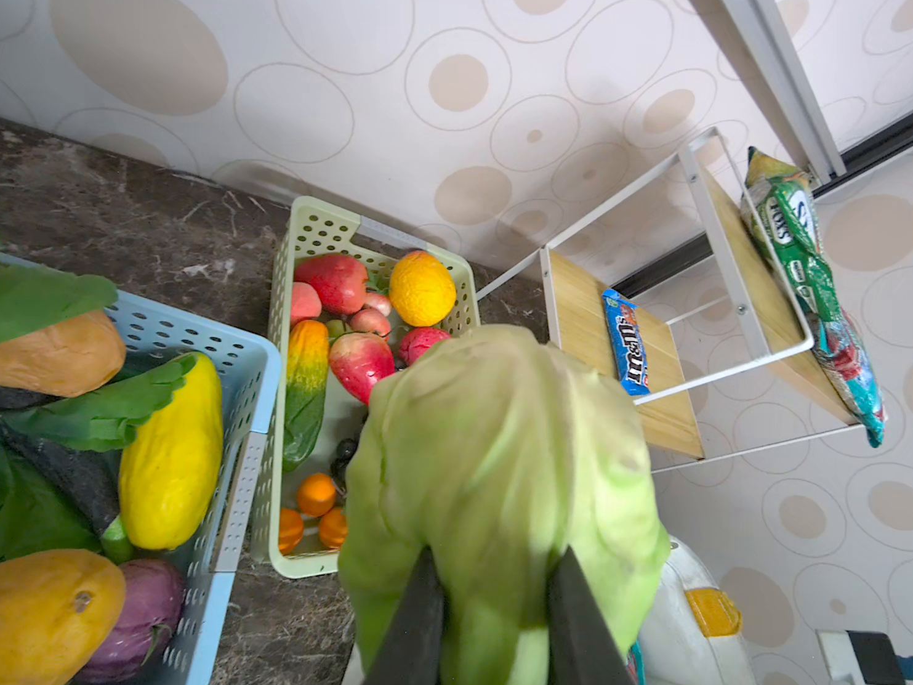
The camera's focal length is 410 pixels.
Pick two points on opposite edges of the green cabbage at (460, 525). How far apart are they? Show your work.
Physical size ≈ 7.2 cm
Endpoints: (339, 554), (653, 481)
Size in pixels = sqrt((653 - 339)^2 + (554 - 481)^2) = 322 px
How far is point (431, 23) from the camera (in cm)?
34.7
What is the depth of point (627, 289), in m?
0.847
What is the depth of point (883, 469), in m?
0.566
